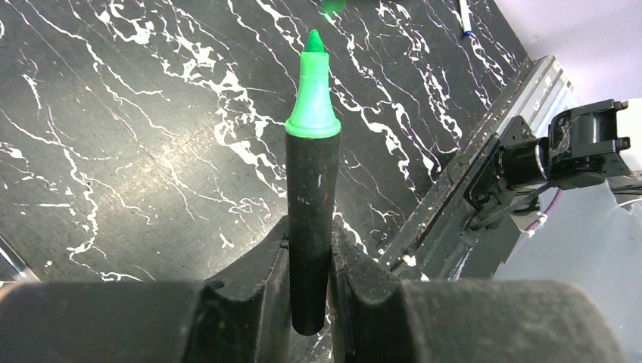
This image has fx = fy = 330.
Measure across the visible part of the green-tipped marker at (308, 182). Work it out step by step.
Physical size ≈ 1.4 cm
Opposite edges: (287, 182), (335, 182)
Apparent size = 335 - 287 = 48 px
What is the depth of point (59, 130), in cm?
24.4
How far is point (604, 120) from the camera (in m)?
0.351
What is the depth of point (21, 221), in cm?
22.6
